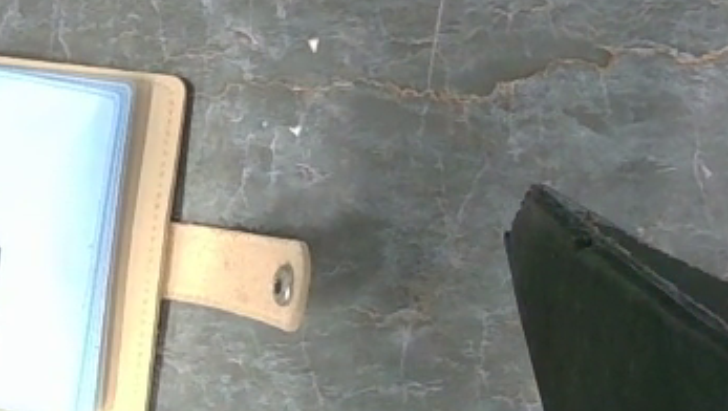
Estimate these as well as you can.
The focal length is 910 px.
From the camera's viewpoint, is point (703, 114) closer in than point (687, 340)? Answer: No.
Which would the camera see as farther away: point (257, 59) or point (607, 286)? Answer: Point (257, 59).
Let me know whether point (277, 107) is farther from the camera than 20 inches. Answer: No.
